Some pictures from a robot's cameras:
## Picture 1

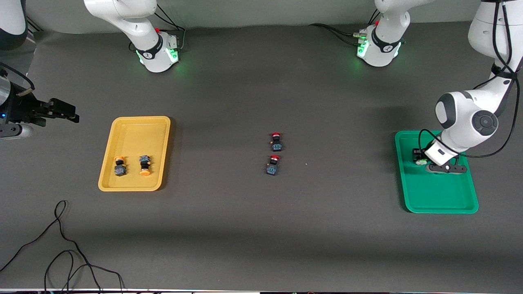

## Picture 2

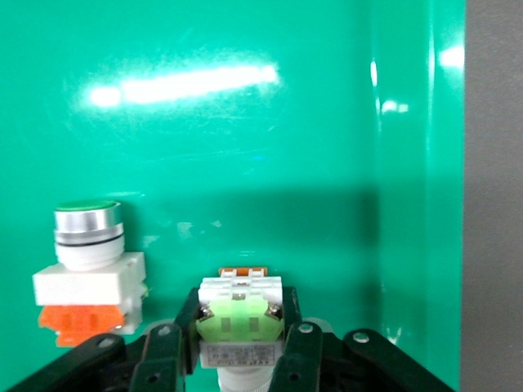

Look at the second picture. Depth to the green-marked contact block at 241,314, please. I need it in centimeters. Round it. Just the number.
13
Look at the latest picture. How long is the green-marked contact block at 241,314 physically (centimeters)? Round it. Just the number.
4
